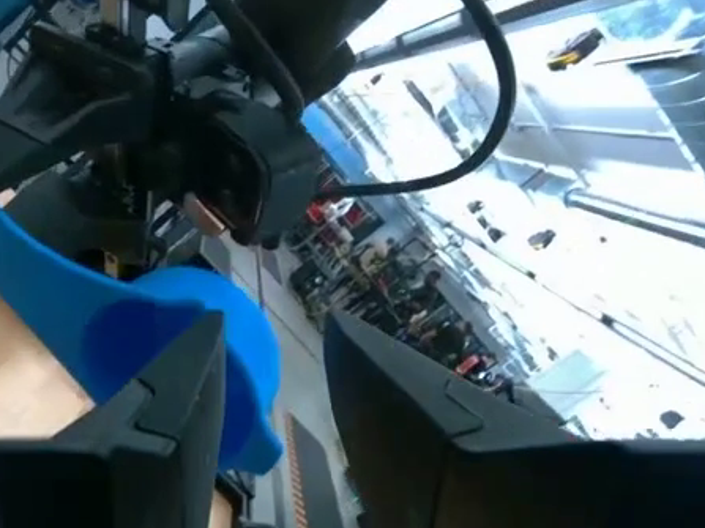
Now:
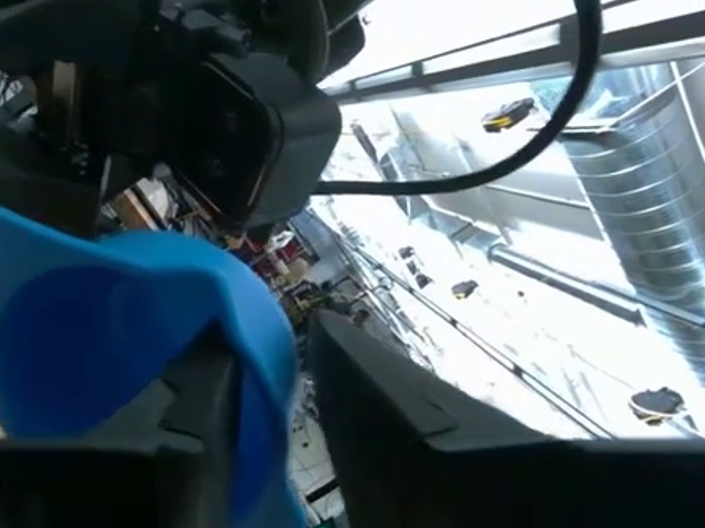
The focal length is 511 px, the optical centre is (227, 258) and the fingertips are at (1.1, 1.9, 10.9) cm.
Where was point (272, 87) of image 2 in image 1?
[260, 137]
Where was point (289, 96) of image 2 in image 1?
[274, 142]
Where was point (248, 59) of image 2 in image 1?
[244, 112]
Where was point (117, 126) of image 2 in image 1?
[151, 173]
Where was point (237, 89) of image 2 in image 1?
[234, 141]
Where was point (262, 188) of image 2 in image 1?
[262, 211]
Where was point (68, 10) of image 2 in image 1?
[107, 111]
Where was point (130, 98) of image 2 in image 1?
[158, 153]
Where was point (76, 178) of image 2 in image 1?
[126, 216]
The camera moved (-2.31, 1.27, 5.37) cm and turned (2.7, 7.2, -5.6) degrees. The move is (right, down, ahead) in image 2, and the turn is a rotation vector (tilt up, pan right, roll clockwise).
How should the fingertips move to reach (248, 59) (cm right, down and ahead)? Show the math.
Match in image 1: (244, 112)
Lens distortion: small
Without the rotation = (244, 112) rotated by (-2.7, -7.2, 5.6) degrees = (193, 137)
Parallax in y = 137 - 59 = 78 px
Pixels from centre = 137 - 258 = -121 px
Depth = (focal length · move down - pixels from centre · move ahead) / parallax = (511 · 1.27 - (-121) · 5.37) / 78 = (648.97 - (-649.77)) / 78 = 1298.74 / 78 = 16.7 cm
Right of the camera = (x - centre x) · depth / focal length = (248 - 227) · 16.7 / 511 = 0.7 cm
Down from the camera = (y - centre y) · depth / focal length = (59 - 258) · 16.7 / 511 = -6.5 cm
Offset = (right, down, depth) - fingertips = (0.7, -6.5, 16.7) - (1.1, 1.9, 10.9) = (-0.4, -8.4, 5.8) cm
If I closed now, would that point be between the fingertips? no
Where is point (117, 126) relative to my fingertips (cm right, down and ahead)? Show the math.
Match in image 1: (151, 173)
Lens distortion: small
Without the rotation = (151, 173) rotated by (-2.7, -7.2, 5.6) degrees = (92, 185)
Parallax in y = 185 - 126 = 59 px
Pixels from centre = 185 - 258 = -73 px
Depth = (focal length · move down - pixels from centre · move ahead) / parallax = (511 · 1.27 - (-73) · 5.37) / 59 = (648.97 - (-392.01)) / 59 = 1040.98 / 59 = 17.6 cm
Right of the camera = (x - centre x) · depth / focal length = (117 - 227) · 17.6 / 511 = -3.8 cm
Down from the camera = (y - centre y) · depth / focal length = (126 - 258) · 17.6 / 511 = -4.5 cm
Offset = (right, down, depth) - fingertips = (-3.8, -4.5, 17.6) - (1.1, 1.9, 10.9) = (-4.9, -6.4, 6.7) cm
If I closed now, would that point be between the fingertips? no
